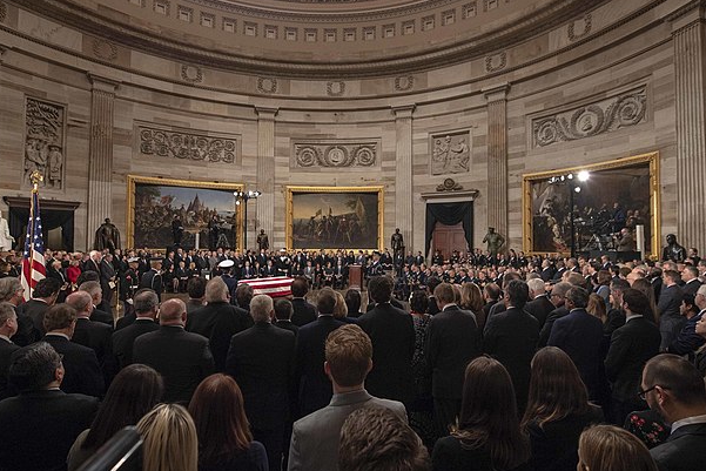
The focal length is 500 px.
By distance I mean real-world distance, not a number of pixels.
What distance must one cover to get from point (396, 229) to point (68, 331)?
21112 mm

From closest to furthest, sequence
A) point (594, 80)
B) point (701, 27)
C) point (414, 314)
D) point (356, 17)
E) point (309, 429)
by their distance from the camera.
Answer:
1. point (309, 429)
2. point (414, 314)
3. point (701, 27)
4. point (594, 80)
5. point (356, 17)

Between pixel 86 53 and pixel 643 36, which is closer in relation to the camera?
pixel 643 36

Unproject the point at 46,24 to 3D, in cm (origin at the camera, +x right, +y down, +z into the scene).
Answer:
(-1192, -822, 1928)

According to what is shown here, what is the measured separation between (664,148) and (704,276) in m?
9.74

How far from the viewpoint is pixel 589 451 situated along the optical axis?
1884 mm

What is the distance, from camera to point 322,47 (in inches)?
1052

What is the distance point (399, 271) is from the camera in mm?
20544

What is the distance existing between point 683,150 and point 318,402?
1515cm

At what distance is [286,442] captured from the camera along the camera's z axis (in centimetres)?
507

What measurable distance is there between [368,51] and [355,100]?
106 inches

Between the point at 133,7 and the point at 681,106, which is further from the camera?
the point at 133,7

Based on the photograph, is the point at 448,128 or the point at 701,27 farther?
the point at 448,128

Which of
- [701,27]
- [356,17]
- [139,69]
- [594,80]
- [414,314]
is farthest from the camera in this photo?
[356,17]

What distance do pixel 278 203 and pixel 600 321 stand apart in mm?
21716

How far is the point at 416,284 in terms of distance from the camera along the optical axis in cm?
1694

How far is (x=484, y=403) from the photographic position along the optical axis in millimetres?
2481

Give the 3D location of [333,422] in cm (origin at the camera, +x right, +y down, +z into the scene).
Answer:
(-10, 92, 248)

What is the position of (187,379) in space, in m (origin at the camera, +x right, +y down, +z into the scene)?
(-1.31, 1.14, 3.99)

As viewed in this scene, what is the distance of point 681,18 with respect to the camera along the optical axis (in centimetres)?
1518

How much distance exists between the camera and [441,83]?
24.6 meters

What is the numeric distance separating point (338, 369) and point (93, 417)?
4.60 feet

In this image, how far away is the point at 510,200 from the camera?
21895mm
